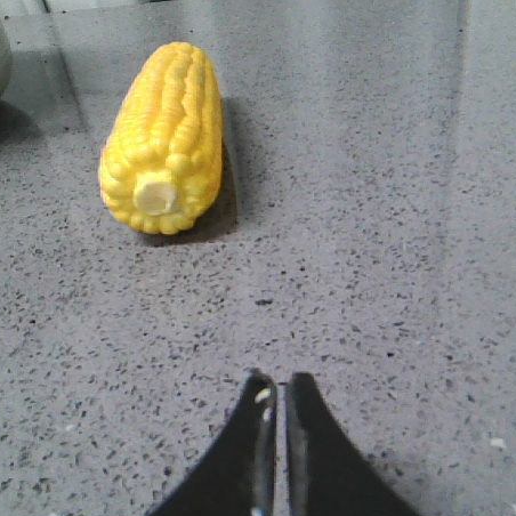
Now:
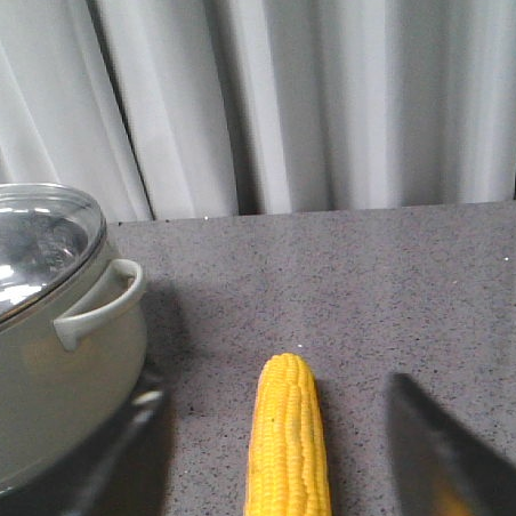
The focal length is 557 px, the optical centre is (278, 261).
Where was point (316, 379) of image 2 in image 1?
[224, 97]
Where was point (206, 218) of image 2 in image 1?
[109, 7]
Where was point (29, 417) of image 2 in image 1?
out of view
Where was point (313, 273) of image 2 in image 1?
[230, 31]
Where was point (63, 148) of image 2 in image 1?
out of view
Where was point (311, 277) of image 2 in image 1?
[227, 34]
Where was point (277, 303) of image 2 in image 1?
hidden
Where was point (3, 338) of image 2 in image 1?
out of view
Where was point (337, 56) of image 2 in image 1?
out of view
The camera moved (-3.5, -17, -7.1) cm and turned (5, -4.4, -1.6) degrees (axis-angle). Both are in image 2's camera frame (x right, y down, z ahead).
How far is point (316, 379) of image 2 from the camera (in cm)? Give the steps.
Match in image 1: (224, 97)
Lens distortion: small
Without the rotation = (224, 97) rotated by (-5, 4.4, 1.6) degrees = (271, 148)
Disparity in y = 148 - 379 = -231 px
Pixels from centre = 148 - 261 = -113 px
Depth = (focal length * move down - pixels from centre * move ahead) / disparity = (557 * (-17) - (-113) * (-7.1)) / (-231) = (-9469 - 802.3) / (-231) = -10271.3 / (-231) = 44.5 cm
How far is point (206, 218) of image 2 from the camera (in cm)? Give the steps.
Match in image 1: (109, 7)
Lens distortion: small
Without the rotation = (109, 7) rotated by (-5, 4.4, 1.6) degrees = (166, 64)
Disparity in y = 64 - 218 = -154 px
Pixels from centre = 64 - 261 = -197 px
Depth = (focal length * move down - pixels from centre * move ahead) / disparity = (557 * (-17) - (-197) * (-7.1)) / (-154) = (-9469 - 1398.7) / (-154) = -10867.7 / (-154) = 70.6 cm
